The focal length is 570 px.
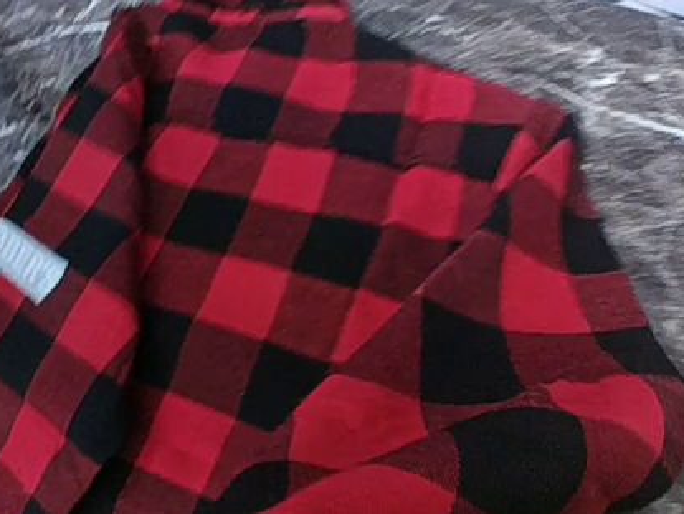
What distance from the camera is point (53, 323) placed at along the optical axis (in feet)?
0.861

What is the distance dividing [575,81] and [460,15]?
0.100 meters

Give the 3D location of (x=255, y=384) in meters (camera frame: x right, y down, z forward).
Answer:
(-0.040, 0.059, 0.258)

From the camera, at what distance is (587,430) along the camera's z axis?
158mm

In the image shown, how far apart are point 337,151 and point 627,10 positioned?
0.879 feet

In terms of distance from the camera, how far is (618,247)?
0.279 m

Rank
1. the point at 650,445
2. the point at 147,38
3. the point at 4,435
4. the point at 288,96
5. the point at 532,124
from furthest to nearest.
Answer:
the point at 147,38 → the point at 288,96 → the point at 532,124 → the point at 4,435 → the point at 650,445

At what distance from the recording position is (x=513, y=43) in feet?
1.203

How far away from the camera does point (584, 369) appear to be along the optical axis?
22.7 centimetres

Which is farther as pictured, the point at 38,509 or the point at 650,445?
the point at 38,509

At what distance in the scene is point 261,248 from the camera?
298 mm

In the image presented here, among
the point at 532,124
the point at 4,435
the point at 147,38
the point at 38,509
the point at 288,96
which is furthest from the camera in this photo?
the point at 147,38

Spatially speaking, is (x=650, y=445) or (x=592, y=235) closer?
(x=650, y=445)

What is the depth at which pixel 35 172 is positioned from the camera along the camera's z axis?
1.039 ft

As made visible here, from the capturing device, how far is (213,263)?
0.297 metres

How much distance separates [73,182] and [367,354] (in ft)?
0.664

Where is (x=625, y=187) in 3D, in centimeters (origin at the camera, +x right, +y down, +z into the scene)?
(16.3, -4.1, 29.7)

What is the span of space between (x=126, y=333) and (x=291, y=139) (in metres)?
0.150

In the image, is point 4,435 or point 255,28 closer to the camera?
point 4,435

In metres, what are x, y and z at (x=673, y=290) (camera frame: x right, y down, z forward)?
(0.174, 0.015, 0.263)

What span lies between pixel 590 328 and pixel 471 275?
6.0cm

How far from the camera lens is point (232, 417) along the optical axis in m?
0.251

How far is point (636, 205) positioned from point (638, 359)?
0.343 ft
